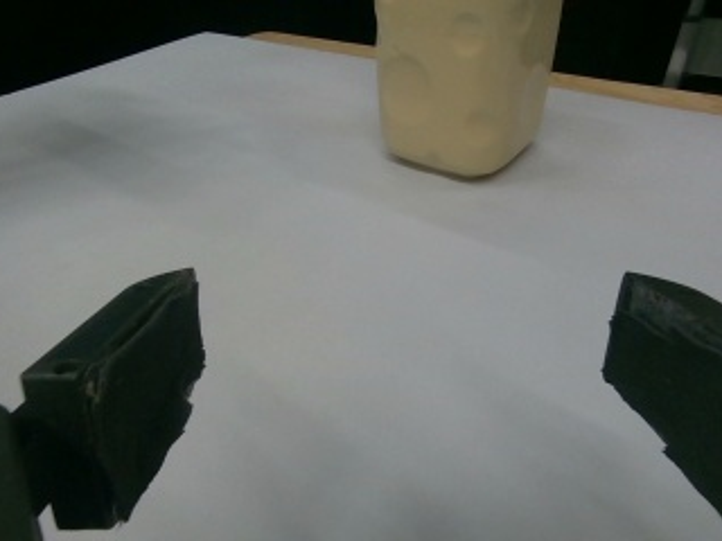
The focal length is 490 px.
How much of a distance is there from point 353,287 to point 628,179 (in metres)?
0.178

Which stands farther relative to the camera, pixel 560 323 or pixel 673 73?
pixel 673 73

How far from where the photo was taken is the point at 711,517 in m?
0.139

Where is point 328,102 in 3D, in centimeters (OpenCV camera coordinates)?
(-2.7, -13.9, 40.6)

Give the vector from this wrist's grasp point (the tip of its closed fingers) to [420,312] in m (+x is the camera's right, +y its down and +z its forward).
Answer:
(0.018, 0.011, 0.097)

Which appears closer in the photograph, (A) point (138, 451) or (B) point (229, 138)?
(A) point (138, 451)

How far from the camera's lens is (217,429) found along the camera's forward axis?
0.560 feet

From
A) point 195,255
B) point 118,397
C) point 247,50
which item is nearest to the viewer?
point 118,397

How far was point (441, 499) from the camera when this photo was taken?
14.7 cm

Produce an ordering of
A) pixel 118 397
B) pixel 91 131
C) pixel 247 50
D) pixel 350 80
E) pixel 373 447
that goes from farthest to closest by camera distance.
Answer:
pixel 247 50
pixel 350 80
pixel 91 131
pixel 373 447
pixel 118 397

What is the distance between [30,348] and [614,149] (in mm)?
338

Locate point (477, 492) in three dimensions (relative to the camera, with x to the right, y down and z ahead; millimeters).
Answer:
(35, 67, 148)

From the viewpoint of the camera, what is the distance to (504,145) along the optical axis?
27.5 cm

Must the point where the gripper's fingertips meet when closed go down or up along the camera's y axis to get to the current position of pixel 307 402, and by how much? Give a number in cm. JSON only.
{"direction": "down", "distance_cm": 4.1}

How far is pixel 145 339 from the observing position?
0.070 metres

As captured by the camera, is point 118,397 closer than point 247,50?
Yes

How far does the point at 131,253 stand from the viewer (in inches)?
10.10

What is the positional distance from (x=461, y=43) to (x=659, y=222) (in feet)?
0.439

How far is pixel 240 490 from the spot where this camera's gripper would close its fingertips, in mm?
87

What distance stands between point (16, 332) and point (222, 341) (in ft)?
0.318

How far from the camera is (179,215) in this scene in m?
0.283

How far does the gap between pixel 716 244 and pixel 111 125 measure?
42.3 cm

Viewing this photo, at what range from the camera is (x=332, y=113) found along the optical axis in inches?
15.26

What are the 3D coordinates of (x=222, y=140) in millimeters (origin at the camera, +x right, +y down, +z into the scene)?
(-103, -96, 361)

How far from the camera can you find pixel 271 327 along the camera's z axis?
0.682 feet

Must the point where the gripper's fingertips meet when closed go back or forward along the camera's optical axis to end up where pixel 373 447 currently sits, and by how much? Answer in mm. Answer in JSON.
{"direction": "forward", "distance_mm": 50}

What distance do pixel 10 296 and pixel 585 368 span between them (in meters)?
0.261
